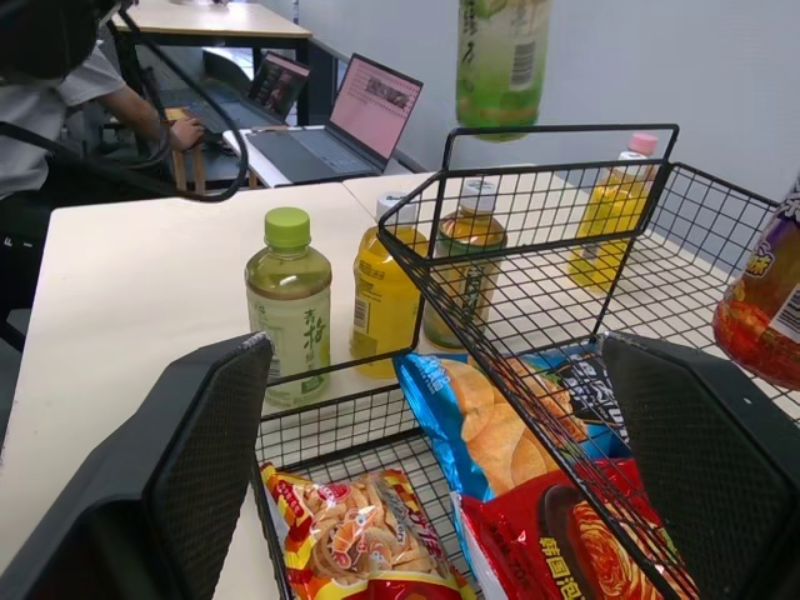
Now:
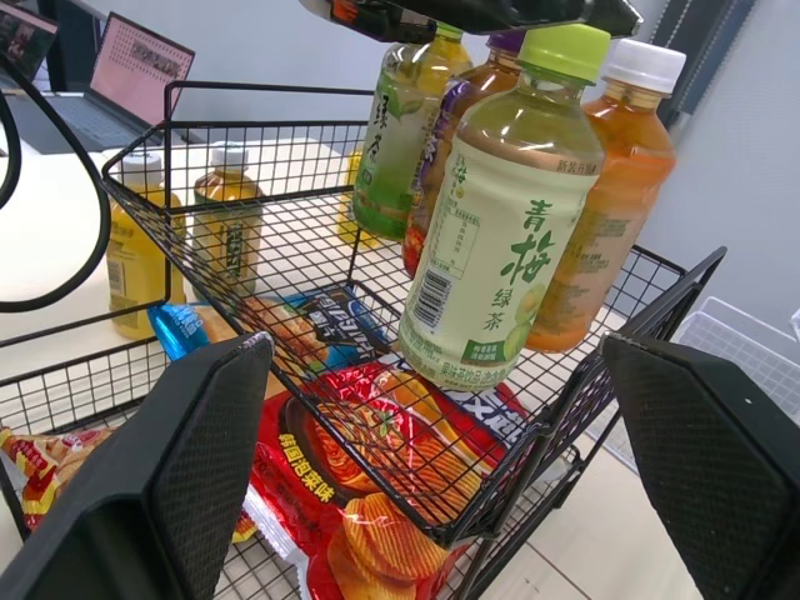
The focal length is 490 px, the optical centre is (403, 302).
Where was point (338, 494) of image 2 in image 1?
out of view
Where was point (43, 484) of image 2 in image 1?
[299, 534]
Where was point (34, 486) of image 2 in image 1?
[292, 536]
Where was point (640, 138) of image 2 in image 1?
out of view
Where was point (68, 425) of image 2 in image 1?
[311, 460]
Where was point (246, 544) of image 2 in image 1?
out of view
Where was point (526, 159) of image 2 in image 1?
out of view
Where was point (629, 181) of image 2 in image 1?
out of view
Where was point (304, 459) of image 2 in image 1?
[571, 578]
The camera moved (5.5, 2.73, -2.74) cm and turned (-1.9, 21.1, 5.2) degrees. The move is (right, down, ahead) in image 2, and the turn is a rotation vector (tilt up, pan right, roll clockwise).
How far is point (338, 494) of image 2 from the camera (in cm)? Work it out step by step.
Same point in image 1: out of view, so can't triangulate
Estimated depth: about 24.9 cm
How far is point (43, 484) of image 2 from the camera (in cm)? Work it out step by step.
Same point in image 1: (299, 534)
Lens distortion: small
Without the rotation = (299, 534) rotated by (1.9, -21.1, -5.2) degrees = (114, 567)
Parallax in y = 567 - 484 = 83 px
Pixels from centre = 567 - 302 = 265 px
Depth = (focal length * move down - pixels from centre * move ahead) / parallax = (490 * 2.73 - 265 * (-2.74)) / 83 = (1337.7 - (-726.1)) / 83 = 2063.8 / 83 = 24.9 cm
